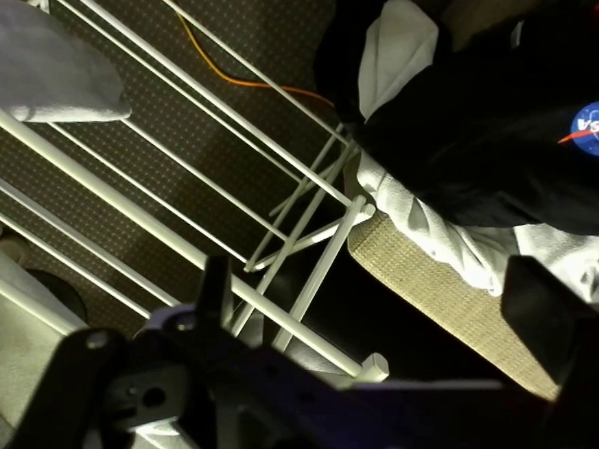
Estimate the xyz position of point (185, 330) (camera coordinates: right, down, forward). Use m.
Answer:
(-0.026, 0.024, 0.112)

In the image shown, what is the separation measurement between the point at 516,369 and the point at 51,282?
4.341 ft

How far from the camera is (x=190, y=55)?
1257 mm

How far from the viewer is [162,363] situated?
0.110m

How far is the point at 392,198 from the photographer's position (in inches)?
25.17

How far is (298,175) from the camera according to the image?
1365 millimetres

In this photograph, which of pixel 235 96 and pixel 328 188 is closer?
pixel 328 188

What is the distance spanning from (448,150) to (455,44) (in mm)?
266

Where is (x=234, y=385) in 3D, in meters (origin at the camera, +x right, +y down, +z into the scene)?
(-0.012, 0.029, 0.089)

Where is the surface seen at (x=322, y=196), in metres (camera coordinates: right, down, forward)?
(0.042, -0.052, 0.926)

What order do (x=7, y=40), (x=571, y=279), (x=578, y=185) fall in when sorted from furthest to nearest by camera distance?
(x=571, y=279), (x=578, y=185), (x=7, y=40)

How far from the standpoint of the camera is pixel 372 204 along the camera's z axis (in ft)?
2.219

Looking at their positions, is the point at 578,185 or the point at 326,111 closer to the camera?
the point at 578,185

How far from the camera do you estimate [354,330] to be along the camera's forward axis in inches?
32.20

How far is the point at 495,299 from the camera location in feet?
2.390

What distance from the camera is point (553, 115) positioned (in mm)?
568

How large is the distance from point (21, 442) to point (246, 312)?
2.448ft

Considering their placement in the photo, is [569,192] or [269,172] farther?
[269,172]

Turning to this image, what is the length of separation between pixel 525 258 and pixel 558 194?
1.583 feet

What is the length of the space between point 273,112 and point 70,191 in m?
0.644

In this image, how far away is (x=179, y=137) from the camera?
134.8 cm

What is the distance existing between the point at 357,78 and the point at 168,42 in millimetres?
714

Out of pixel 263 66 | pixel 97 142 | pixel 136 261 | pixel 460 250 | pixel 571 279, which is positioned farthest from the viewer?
pixel 136 261
